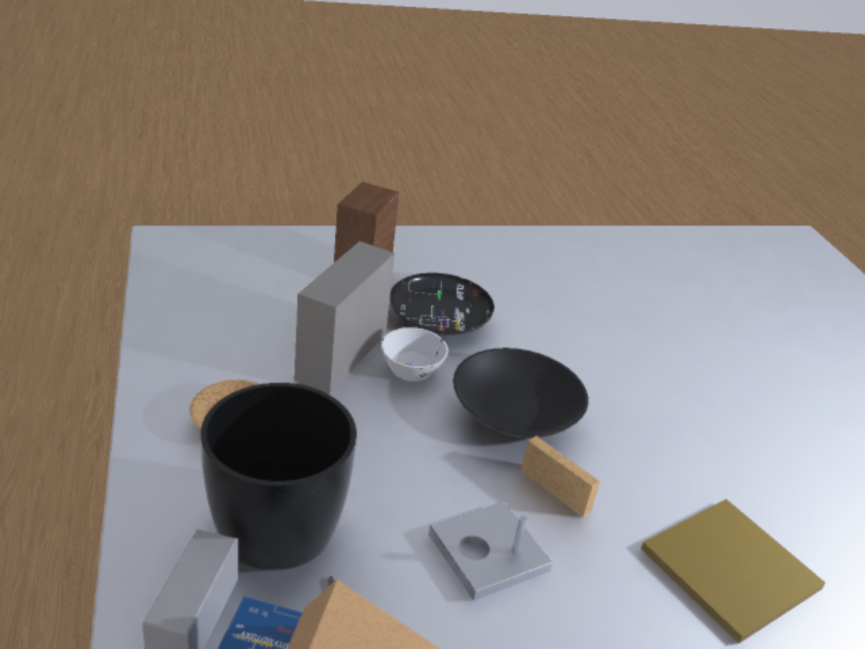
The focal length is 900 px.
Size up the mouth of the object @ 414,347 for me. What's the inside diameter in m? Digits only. 0.063
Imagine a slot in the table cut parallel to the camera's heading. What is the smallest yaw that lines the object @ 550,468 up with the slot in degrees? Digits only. 49
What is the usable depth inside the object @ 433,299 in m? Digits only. 0.013
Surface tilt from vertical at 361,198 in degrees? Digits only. 90
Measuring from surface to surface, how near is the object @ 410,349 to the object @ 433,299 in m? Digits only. 0.019
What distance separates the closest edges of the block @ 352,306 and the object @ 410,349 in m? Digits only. 0.015
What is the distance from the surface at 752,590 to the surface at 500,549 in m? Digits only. 0.198
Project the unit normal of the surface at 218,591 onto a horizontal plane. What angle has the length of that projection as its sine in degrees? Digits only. 89
